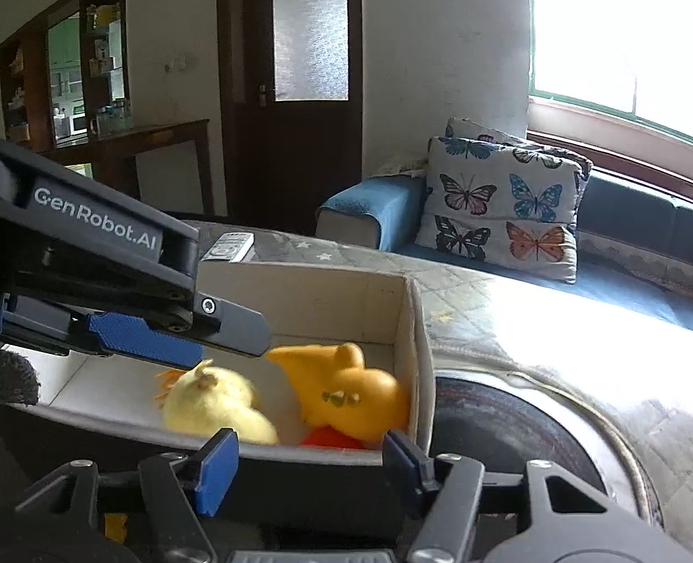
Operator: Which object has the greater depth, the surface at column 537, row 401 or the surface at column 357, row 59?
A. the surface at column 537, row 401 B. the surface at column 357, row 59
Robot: B.
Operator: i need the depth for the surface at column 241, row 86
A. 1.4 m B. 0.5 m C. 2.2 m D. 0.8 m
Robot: C.
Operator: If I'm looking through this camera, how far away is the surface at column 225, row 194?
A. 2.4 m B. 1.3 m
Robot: A.
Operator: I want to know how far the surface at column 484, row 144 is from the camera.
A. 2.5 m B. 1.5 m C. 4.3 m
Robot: B.
